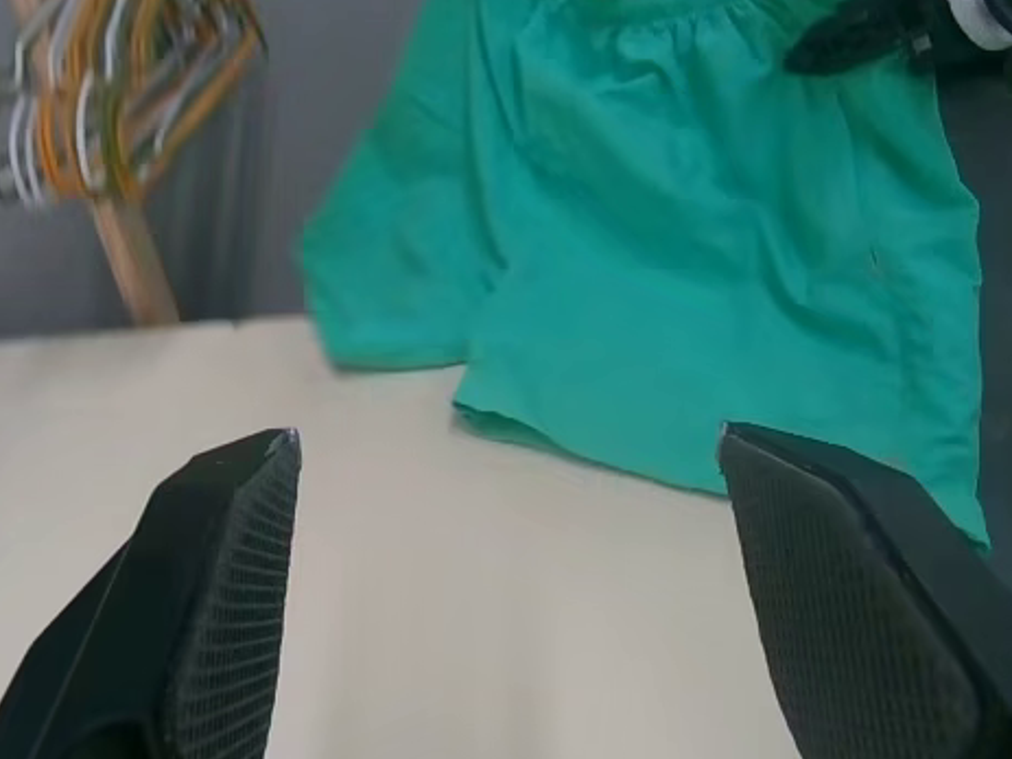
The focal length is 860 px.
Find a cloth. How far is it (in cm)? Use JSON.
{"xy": [665, 237], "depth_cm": 49.6}
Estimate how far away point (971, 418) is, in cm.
42.4
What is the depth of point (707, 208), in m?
0.48
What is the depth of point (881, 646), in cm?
6.7
